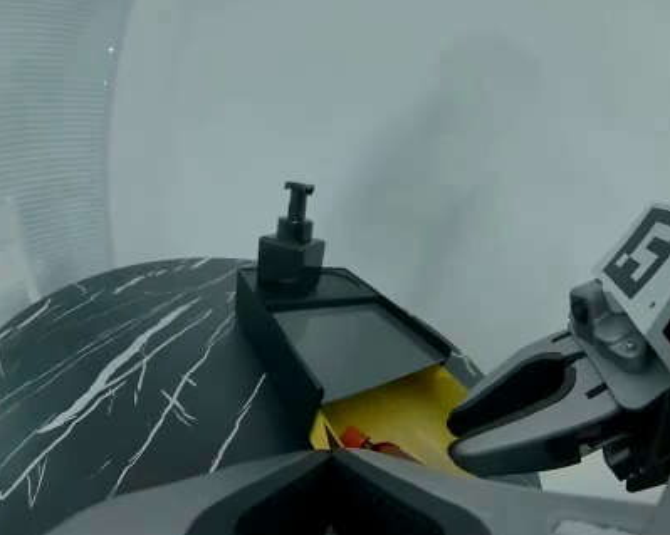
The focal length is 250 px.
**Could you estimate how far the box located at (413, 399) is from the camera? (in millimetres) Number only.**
286

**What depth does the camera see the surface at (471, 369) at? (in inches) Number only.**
15.7

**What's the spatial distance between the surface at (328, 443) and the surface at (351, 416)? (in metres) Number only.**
0.072

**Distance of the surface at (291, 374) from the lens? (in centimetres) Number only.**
22.2

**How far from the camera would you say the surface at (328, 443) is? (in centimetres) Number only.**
18.0

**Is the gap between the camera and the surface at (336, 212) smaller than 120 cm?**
yep

